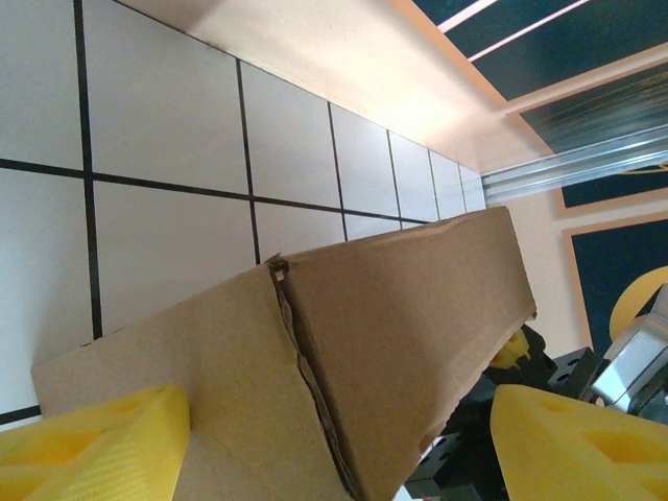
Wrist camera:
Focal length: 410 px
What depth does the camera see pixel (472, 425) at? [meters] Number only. 0.201
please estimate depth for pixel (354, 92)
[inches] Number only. 13.8
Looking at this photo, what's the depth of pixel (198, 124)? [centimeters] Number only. 24.6
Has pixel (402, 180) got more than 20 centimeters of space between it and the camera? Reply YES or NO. YES.
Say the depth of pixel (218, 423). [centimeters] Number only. 9.3
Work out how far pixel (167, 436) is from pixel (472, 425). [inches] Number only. 6.4
